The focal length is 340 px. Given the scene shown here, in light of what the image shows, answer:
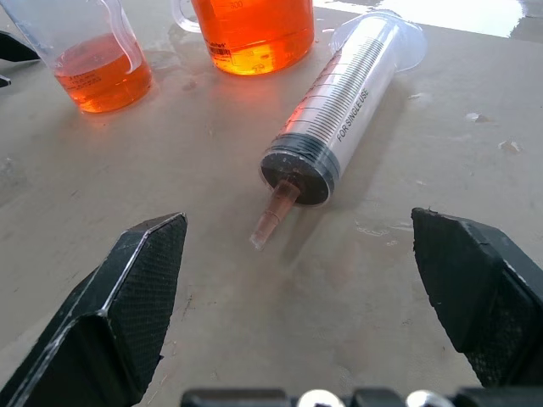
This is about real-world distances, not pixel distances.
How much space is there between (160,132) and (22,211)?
9.0 cm

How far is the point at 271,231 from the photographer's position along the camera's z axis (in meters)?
0.148

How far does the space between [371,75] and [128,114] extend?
16.4 centimetres

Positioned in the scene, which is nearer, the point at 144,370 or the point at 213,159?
the point at 144,370

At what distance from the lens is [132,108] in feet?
0.793

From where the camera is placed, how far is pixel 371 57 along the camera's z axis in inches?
7.23

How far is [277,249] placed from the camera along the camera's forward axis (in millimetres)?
144

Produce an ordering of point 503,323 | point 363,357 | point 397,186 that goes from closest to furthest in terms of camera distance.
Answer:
point 503,323 < point 363,357 < point 397,186

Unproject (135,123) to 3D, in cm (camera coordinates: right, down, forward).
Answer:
(-8.8, -5.4, 22.5)

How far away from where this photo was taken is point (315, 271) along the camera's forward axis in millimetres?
135

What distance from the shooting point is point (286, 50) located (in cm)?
23.1

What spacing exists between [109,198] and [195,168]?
49 mm

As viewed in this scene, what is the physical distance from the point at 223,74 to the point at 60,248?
6.37 inches

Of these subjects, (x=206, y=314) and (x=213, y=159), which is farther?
(x=213, y=159)

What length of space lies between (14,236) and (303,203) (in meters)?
0.153

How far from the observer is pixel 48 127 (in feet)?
0.786

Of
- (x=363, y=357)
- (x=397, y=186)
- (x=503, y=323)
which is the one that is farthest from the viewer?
(x=397, y=186)

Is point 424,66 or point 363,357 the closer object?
point 363,357

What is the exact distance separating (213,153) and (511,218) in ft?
0.476

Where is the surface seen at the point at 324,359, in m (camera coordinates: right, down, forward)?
(0.020, 0.053, 0.113)

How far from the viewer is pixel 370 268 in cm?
13.2

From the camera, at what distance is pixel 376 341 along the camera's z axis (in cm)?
11.4

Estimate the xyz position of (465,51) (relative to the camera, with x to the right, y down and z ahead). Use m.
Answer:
(0.127, -0.098, 0.213)
